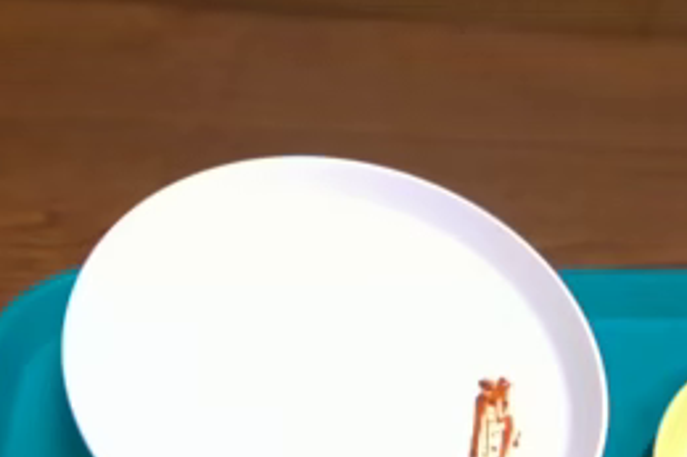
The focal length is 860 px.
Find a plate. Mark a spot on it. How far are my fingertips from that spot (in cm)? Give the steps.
Where the fingertips would meet: at (278, 428), depth ≈ 9.5 cm
Plate: at (310, 294), depth ≈ 35.0 cm
Forward = object depth − fingertip depth = 35.0 − 9.5 = 25.5 cm
Right of the fingertips ≈ 1.1 cm
Down from the fingertips ≈ 3.5 cm
Distance = √(forward² + right² + down²) = √(25.5² + 1.1² + 3.5²) = 25.8 cm
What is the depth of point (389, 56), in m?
0.57
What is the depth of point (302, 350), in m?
0.33
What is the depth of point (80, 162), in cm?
43.5
